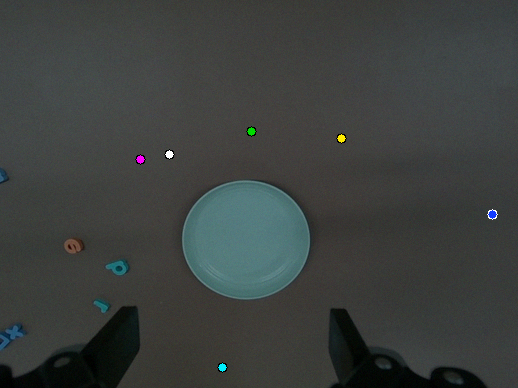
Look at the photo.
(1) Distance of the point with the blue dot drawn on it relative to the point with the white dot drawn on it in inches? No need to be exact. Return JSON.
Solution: {"result_in": 21}
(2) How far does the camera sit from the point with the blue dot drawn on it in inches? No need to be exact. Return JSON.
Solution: {"result_in": 20}
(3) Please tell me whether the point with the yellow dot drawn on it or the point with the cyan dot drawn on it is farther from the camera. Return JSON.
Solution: {"result": "point with the cyan dot drawn on it"}
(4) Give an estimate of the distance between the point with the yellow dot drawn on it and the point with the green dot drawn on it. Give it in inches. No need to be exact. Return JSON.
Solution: {"result_in": 5}
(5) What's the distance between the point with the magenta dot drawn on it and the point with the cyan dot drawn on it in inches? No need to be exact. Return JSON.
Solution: {"result_in": 16}
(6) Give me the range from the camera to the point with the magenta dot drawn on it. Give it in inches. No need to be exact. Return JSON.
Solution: {"result_in": 20}
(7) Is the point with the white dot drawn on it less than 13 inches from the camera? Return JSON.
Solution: {"result": false}
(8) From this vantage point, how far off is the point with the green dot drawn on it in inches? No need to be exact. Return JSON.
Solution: {"result_in": 19}
